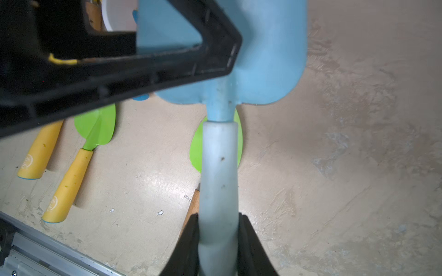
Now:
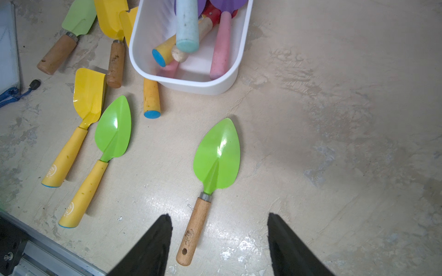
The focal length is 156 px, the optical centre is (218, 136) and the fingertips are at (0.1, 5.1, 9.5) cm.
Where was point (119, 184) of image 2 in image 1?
[108, 174]
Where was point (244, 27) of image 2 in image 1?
out of view
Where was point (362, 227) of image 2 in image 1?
[370, 218]
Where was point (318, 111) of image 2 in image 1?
[333, 92]
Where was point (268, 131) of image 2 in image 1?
[274, 115]
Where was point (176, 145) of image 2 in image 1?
[169, 131]
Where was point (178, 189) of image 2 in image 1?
[174, 179]
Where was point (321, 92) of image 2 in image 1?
[338, 69]
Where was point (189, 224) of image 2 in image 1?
[187, 216]
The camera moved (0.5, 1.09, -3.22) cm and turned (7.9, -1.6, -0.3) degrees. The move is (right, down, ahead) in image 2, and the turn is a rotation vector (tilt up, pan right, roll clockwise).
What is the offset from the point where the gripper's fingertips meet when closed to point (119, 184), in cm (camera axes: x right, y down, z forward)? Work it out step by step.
In image 1: (108, 174)
Lens distortion: small, but non-square pixels can throw off triangulation
Depth ≈ 27.6 cm
Right of the camera ≈ -17.4 cm
Down from the camera ≈ 7.9 cm
Offset = (right, down, depth) − fingertips = (-17.4, 7.9, 27.6) − (0.1, 5.1, 9.5) = (-17.5, 2.8, 18.1) cm
Between the fingers? no
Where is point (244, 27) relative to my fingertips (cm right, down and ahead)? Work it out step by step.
In image 1: out of view, so can't triangulate
Depth ≈ 21.1 cm
Right of the camera ≈ 3.6 cm
Down from the camera ≈ -13.8 cm
Offset = (right, down, depth) − fingertips = (3.6, -13.8, 21.1) − (0.1, 5.1, 9.5) = (3.5, -18.9, 11.6) cm
Between the fingers? no
